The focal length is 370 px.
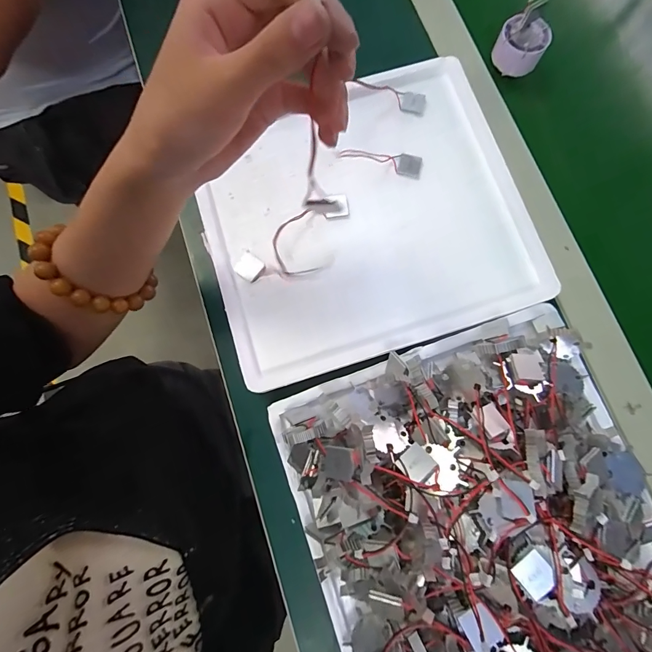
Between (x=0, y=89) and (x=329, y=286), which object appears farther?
(x=0, y=89)

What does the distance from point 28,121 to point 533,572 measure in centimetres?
79.1

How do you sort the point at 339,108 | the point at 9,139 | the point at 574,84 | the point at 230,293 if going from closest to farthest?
1. the point at 339,108
2. the point at 230,293
3. the point at 574,84
4. the point at 9,139

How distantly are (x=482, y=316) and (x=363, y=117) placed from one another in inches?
8.64

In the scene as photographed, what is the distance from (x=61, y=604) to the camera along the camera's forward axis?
0.747 feet

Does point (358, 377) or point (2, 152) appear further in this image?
point (2, 152)

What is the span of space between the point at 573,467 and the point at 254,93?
0.948 feet

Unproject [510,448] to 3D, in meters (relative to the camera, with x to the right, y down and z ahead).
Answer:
(0.122, 0.080, 0.246)

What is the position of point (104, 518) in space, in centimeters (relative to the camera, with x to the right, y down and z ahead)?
(-16.6, 14.3, 29.3)

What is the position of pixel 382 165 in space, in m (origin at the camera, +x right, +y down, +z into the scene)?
(0.051, -0.146, 0.328)

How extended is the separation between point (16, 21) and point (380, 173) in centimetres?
38.7

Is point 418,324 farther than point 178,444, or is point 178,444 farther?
point 178,444

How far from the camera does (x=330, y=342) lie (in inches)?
12.51

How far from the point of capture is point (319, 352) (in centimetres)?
31.6

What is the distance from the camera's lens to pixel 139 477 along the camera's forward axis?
0.339 meters

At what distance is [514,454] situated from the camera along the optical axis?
9.57 inches

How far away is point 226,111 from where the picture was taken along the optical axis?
16.1 cm

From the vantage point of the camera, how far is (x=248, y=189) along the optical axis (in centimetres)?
33.8

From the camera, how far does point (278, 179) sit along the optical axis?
1.114ft

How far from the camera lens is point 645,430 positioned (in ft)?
1.004

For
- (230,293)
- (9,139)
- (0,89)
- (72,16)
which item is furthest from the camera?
(9,139)

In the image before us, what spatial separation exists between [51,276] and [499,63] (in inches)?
17.43

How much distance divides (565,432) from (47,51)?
2.382ft
